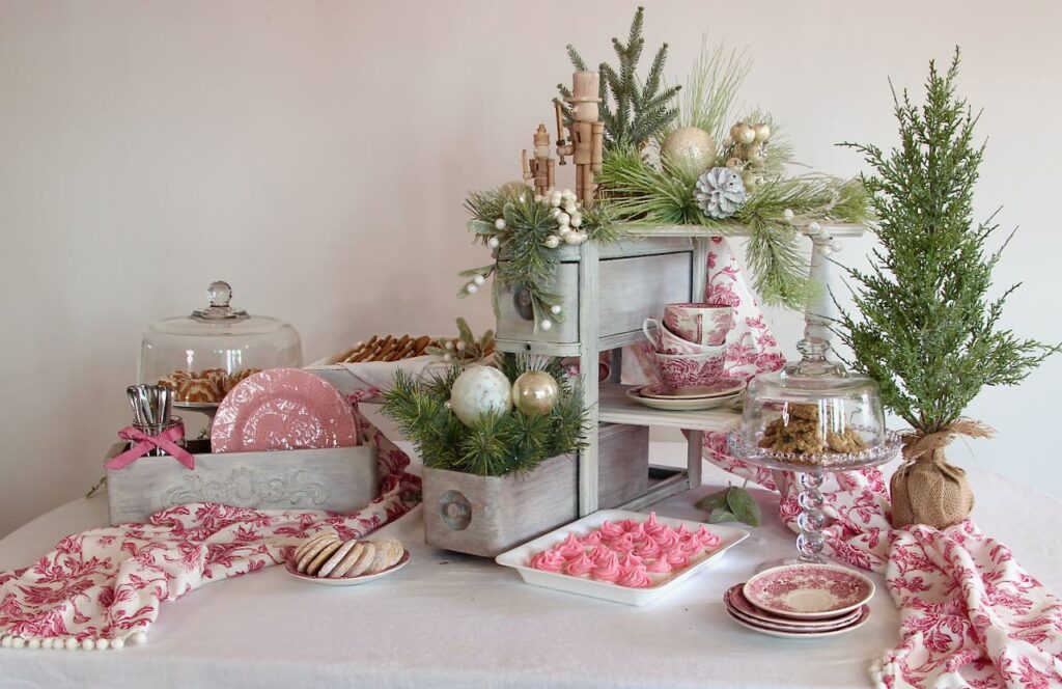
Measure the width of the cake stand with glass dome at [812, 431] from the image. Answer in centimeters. Something like 20.2 cm.
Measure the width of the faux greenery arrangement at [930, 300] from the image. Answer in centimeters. Something like 26.3 cm.
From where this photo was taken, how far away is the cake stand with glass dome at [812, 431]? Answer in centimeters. Roughly 203.4 cm.
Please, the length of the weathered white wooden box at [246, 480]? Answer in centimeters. 38.1 cm end to end.
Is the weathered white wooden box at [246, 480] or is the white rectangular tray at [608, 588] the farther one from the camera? That would be the weathered white wooden box.
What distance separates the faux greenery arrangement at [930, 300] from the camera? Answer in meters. Its depth is about 2.075 m.
